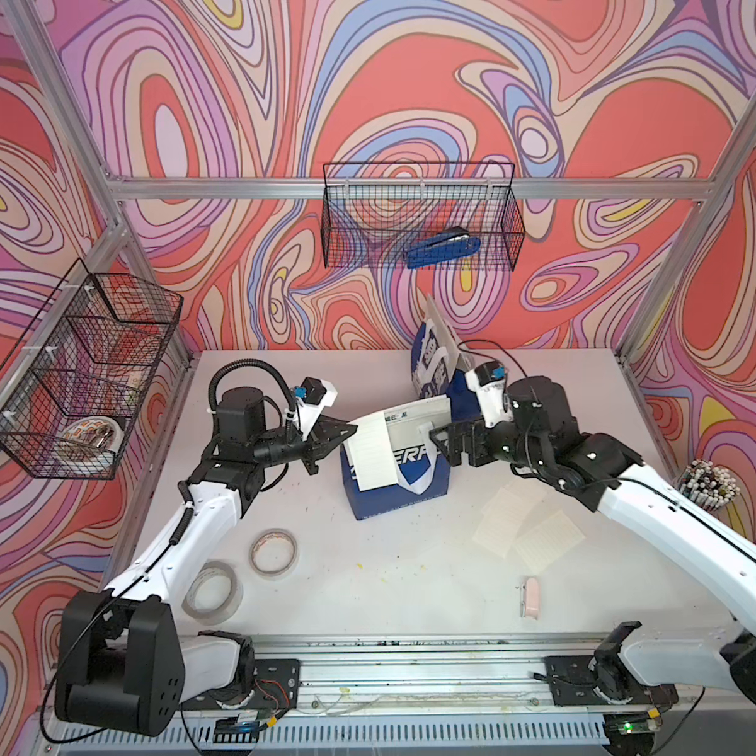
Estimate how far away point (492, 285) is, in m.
1.121
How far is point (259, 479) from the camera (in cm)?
64.3
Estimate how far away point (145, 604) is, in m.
0.425
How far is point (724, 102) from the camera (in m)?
0.814
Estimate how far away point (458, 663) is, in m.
0.783
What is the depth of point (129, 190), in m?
0.902
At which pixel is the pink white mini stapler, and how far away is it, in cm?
(532, 586), 82.0 cm
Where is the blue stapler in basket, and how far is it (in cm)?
(451, 244), 91.0 cm
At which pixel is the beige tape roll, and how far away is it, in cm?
(273, 552), 89.0 cm
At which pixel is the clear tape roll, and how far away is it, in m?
(190, 605), 0.823 m
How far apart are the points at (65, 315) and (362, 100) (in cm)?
62.5
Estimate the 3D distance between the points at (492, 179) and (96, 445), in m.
0.857
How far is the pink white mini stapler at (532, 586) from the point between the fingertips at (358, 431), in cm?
41.7
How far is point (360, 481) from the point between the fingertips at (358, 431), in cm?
9.9
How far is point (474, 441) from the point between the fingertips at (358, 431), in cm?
20.5
